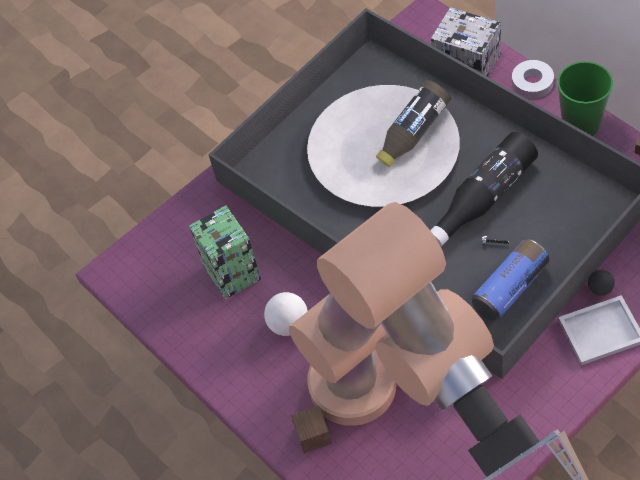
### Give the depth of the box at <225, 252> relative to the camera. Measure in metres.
1.87 m

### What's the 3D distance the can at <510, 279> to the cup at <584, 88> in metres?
0.39 m

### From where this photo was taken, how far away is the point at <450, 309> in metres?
1.50 m

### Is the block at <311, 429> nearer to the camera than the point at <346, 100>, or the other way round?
the block at <311, 429>

